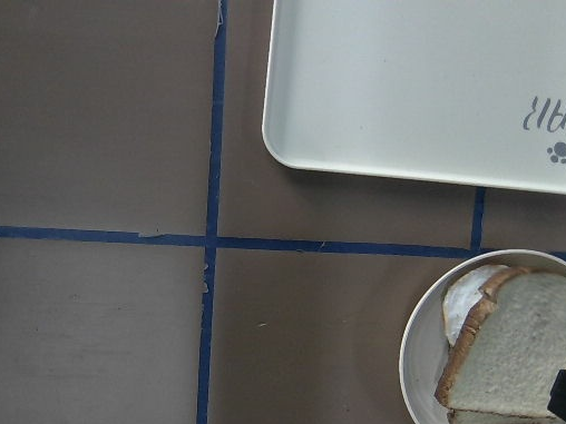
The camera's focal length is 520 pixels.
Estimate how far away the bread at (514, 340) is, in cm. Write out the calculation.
Real size ≈ 14.5 cm
Edge pixels: (488, 422), (537, 272)
Size in pixels = sqrt((537 - 488)^2 + (422 - 272)^2) = 158 px
Depth = focal length * real size / size in pixels = 520 * 14.5 / 158 = 47.7 cm
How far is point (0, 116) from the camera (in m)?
0.443
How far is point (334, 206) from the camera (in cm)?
46.3
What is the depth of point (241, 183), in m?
0.457
